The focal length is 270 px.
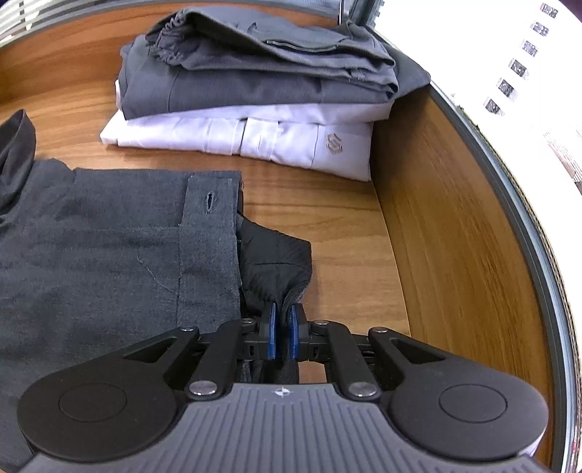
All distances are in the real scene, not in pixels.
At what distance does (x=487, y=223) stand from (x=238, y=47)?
0.717ft

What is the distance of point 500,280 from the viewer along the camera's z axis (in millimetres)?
132

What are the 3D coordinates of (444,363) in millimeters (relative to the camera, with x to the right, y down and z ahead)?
(43, 33, 65)

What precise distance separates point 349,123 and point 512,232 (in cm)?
19.7

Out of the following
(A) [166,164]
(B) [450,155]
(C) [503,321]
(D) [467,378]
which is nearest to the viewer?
(D) [467,378]

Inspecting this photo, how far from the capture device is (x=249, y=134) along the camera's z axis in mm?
245

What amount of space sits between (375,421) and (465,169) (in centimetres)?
18.4

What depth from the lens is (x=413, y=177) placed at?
22.5 centimetres

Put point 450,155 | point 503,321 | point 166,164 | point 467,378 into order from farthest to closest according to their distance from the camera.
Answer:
point 166,164 > point 450,155 > point 503,321 > point 467,378

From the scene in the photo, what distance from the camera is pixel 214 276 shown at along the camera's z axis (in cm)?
15.5

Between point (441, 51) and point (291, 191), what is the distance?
21.8 cm

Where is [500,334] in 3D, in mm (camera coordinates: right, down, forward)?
(127, 52, 126)

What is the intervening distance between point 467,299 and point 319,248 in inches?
5.11

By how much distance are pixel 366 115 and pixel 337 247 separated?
0.453 feet

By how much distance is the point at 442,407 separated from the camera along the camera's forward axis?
4.8 centimetres

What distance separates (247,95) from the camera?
0.624 ft

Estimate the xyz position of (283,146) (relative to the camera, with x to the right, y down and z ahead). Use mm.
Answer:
(-10, -104, 256)

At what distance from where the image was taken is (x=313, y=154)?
26.4cm

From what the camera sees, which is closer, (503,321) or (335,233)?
(503,321)

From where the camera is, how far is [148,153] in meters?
0.247

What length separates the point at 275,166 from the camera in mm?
271

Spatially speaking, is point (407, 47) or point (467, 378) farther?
point (407, 47)

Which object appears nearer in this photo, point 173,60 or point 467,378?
point 467,378
